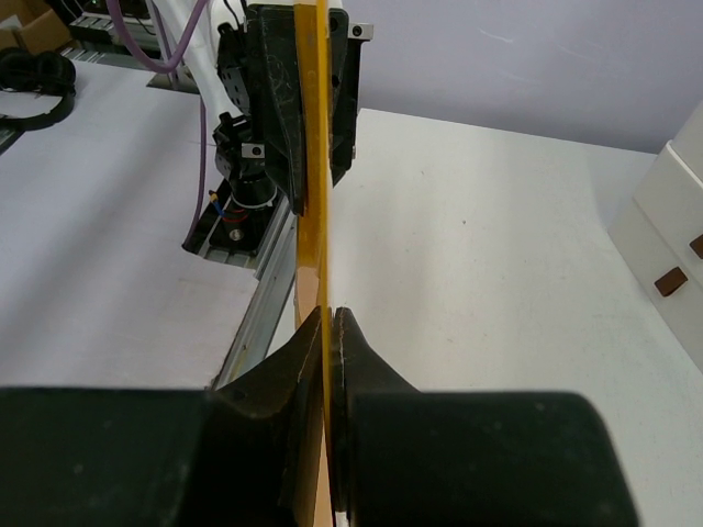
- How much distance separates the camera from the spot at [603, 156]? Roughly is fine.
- 29 in.
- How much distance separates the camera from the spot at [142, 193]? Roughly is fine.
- 25 in.
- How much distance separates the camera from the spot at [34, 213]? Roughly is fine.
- 24 in.
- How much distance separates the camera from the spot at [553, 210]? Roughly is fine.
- 26 in.
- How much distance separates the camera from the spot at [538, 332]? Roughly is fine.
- 20 in.
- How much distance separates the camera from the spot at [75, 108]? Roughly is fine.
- 31 in.
